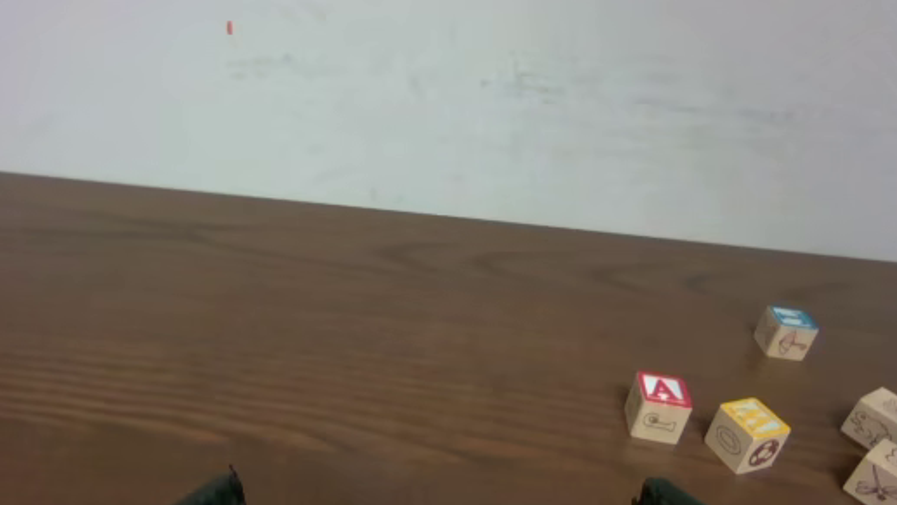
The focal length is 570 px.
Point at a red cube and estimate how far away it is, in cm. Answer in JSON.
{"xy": [661, 406], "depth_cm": 33.6}
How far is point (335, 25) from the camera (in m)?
0.52
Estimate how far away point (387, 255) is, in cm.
52.2
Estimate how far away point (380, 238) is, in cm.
54.8
